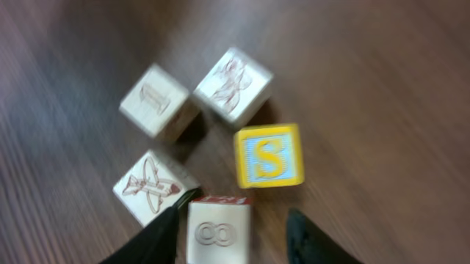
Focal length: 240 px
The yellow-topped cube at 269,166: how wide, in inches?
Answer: My estimate is 1.3in.
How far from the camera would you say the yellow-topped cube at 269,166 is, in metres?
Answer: 0.119m.
